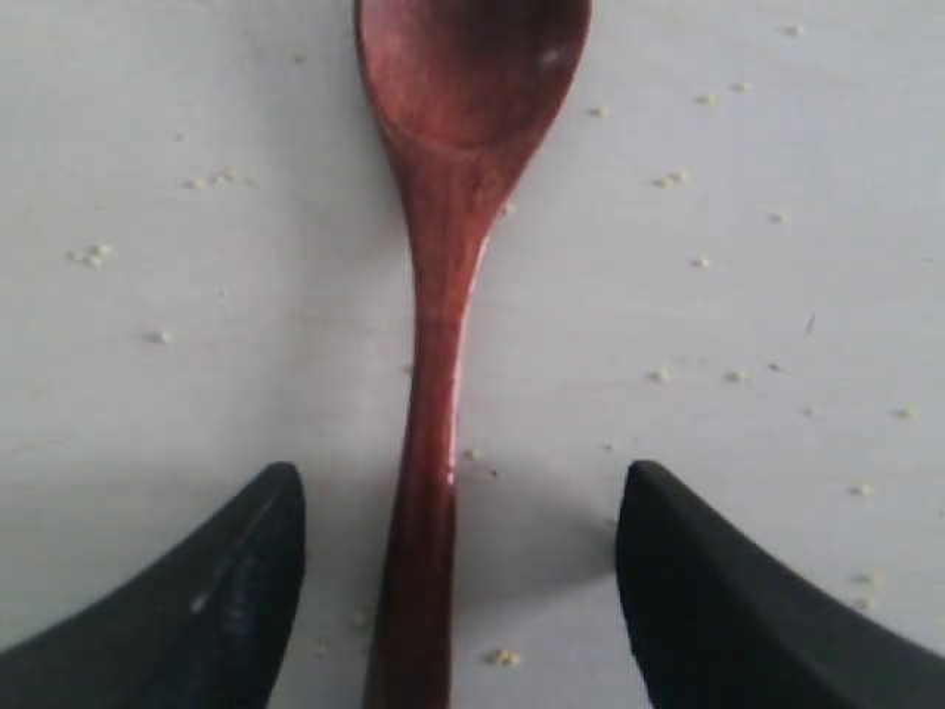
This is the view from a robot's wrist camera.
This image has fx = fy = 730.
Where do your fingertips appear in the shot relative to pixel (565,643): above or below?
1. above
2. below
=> 1
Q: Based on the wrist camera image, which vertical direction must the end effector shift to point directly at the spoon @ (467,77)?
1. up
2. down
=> 1
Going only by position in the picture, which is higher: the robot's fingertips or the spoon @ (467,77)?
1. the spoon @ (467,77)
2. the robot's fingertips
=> 1
